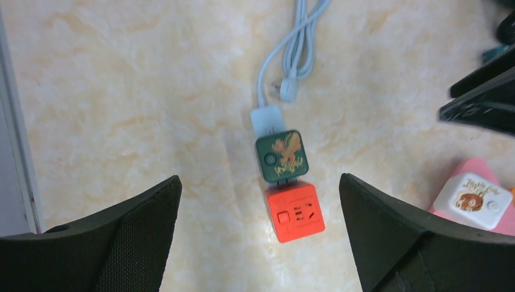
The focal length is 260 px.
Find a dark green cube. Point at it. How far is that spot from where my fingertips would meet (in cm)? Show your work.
Where the fingertips would meet: at (261, 180), depth ≈ 14.9 cm
Dark green cube: at (279, 147), depth ≈ 31.7 cm
Forward = object depth − fingertip depth = 31.7 − 14.9 = 16.8 cm
Right of the fingertips ≈ 2.2 cm
Down from the fingertips ≈ -1.8 cm
Total distance = √(forward² + right² + down²) = √(16.8² + 2.2² + (-1.8)²) = 17.0 cm
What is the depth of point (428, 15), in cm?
42.8
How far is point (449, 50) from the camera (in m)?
0.427
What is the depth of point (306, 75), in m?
0.389
